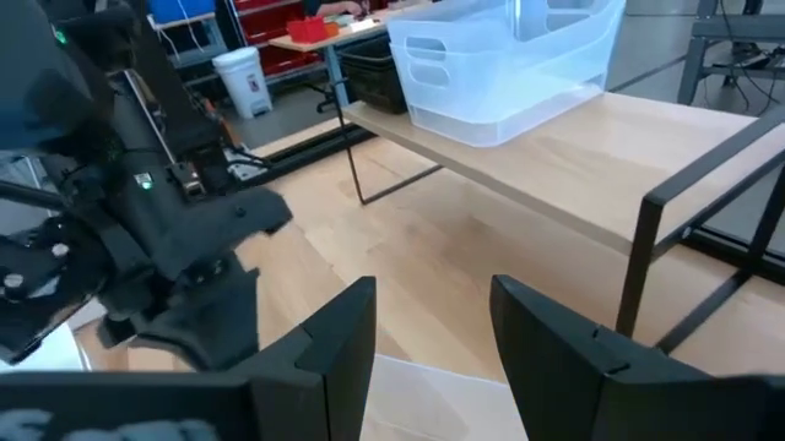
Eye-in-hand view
Can you tell me if the white basket at (503, 60) is right or left of the black basket at (372, 85) in this shot?
Answer:
right
Taking the white basket at (503, 60) as the reference, is the black basket at (372, 85) closer or farther from the camera's point of view?
Answer:
farther
